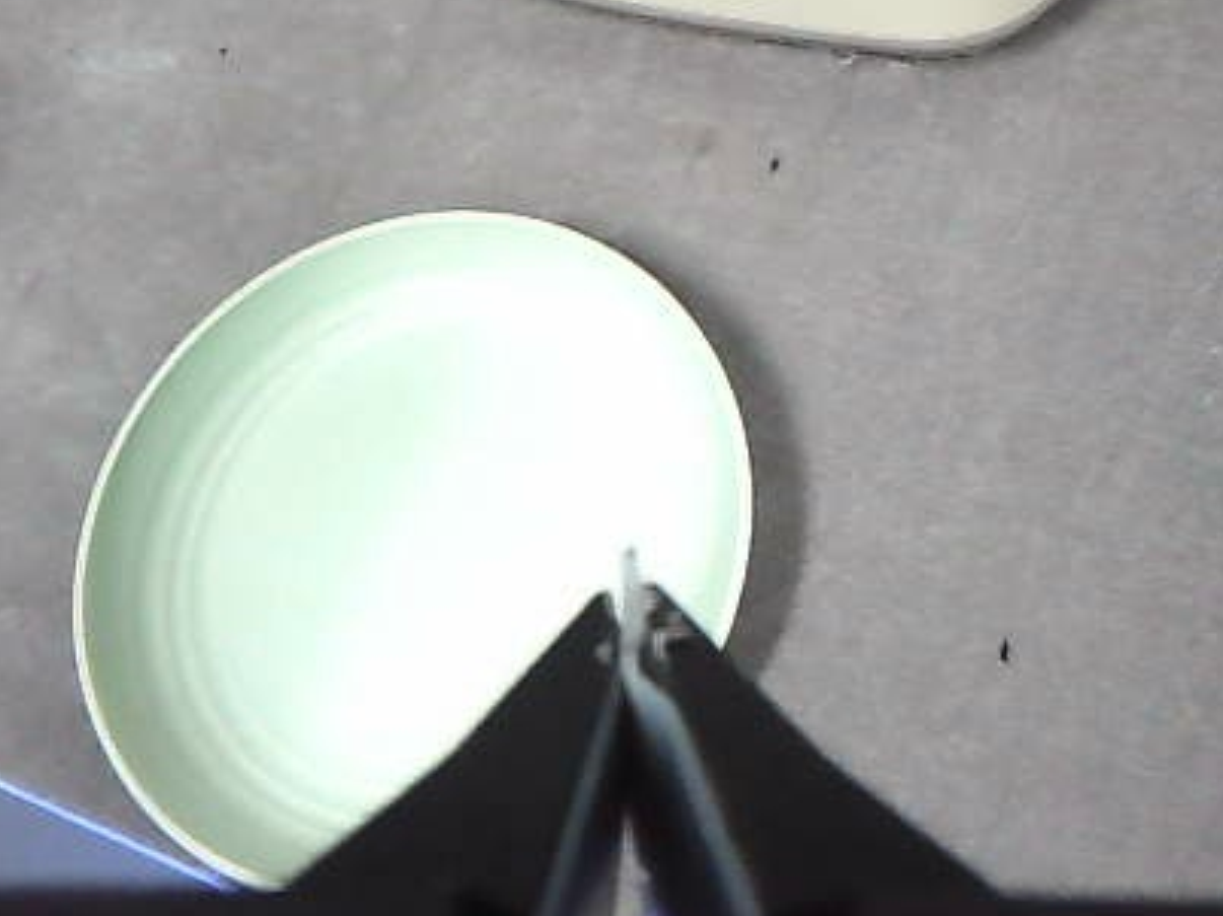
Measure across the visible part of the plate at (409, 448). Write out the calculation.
True span ≈ 19.7 cm
Opposite edges: (82, 682), (703, 340)
Span in pixels = √((703 - 82)² + (682 - 340)²) = 709 px
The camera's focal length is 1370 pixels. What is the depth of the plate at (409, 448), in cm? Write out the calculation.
Depth = focal length · true span / span in pixels = 1370 · 19.7 / 709 = 38.1 cm
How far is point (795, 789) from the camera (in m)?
0.092
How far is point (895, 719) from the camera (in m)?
0.355
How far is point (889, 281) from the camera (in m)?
0.405
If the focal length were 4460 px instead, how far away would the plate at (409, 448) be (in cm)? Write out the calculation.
Depth = focal length · true span / span in pixels = 4460 · 19.7 / 709 = 123.9 cm
